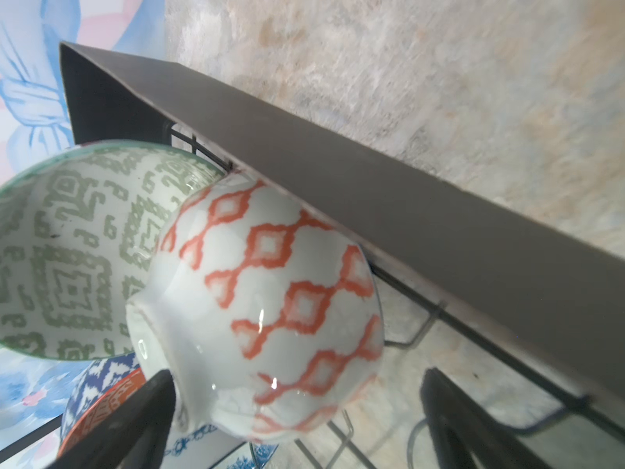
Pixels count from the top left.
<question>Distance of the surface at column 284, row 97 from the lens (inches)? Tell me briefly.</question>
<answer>Close to 5 inches.</answer>
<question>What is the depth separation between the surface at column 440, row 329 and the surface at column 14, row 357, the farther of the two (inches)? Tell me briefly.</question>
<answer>My estimate is 5 inches.</answer>
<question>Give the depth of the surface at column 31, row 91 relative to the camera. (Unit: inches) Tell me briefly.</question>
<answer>The depth is 6 inches.</answer>
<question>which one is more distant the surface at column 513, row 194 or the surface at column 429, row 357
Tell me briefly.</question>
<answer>The surface at column 429, row 357, I'd say.</answer>
